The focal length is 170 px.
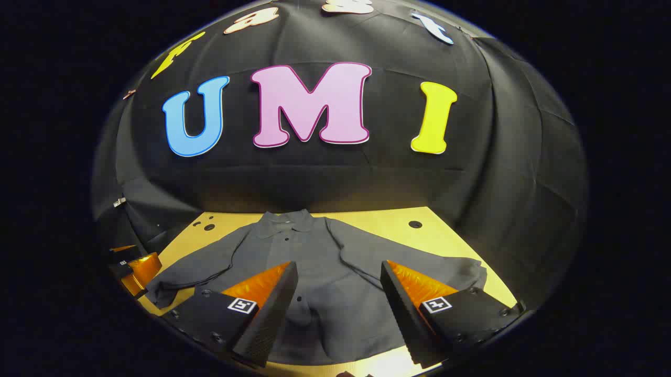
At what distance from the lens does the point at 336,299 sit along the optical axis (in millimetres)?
293

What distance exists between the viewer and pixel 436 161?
0.581 metres

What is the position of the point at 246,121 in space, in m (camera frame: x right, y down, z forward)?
(-0.276, -0.250, 0.417)

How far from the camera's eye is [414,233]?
52.5 centimetres

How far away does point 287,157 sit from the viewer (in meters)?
0.513

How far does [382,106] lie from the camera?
0.446 m

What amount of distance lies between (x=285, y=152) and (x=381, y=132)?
1.028 ft

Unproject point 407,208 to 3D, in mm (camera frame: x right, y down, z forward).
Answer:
(320, 77, 709)

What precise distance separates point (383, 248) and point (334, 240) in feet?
0.510

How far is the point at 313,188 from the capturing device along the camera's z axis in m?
0.602

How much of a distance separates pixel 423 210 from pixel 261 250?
2.181ft

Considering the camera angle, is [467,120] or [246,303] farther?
[467,120]

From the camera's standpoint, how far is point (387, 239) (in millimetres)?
511

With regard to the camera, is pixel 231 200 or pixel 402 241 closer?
pixel 402 241

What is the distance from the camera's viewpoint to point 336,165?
551mm

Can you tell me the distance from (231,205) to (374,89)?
75.1cm

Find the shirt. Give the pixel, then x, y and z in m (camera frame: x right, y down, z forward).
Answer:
[325, 283], at (-0.026, 0.239, 0.342)

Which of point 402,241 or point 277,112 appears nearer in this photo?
point 277,112
